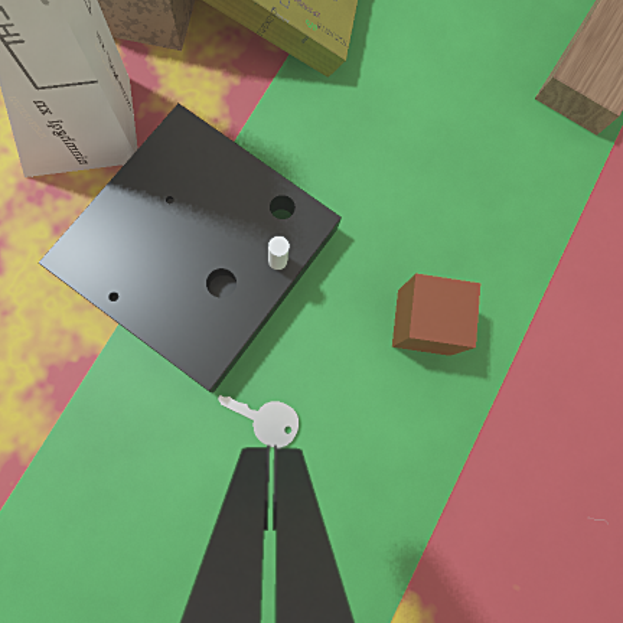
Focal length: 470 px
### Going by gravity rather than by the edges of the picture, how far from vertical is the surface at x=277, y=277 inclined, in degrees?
89

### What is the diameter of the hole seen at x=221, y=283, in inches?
0.6

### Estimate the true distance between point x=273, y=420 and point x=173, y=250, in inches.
4.1

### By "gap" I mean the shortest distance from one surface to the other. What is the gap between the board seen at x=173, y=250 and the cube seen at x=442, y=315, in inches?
1.9

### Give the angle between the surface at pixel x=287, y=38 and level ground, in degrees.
90

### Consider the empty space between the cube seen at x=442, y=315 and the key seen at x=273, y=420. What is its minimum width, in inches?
2.6

